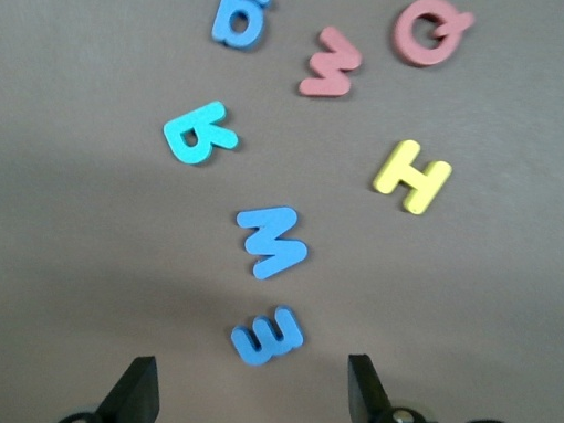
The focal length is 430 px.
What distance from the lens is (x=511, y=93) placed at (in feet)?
0.750

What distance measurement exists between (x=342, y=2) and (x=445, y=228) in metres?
0.133

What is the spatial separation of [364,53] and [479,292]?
0.147 meters

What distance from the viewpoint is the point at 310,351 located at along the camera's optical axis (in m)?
0.247

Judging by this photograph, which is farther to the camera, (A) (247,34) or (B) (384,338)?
(B) (384,338)

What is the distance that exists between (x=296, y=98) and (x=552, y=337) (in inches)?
7.86

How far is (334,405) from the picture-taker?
0.251m

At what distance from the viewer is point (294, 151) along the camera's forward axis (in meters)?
0.233

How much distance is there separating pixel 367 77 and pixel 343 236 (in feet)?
0.285

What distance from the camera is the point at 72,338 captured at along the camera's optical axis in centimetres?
24.7

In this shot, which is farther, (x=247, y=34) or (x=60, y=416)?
(x=60, y=416)

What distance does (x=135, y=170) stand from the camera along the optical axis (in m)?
0.235

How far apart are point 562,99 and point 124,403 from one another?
0.825ft

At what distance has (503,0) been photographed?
0.732 feet

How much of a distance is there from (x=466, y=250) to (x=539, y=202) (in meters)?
0.048

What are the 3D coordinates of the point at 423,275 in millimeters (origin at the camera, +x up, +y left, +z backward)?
(-36, -79, -241)

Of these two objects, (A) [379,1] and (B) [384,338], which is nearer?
(A) [379,1]

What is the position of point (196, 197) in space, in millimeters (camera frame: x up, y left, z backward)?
(8, 47, -236)

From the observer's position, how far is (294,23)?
0.225 m

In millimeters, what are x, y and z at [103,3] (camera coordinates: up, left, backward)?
(110, 94, -224)

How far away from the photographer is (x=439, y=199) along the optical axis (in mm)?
235
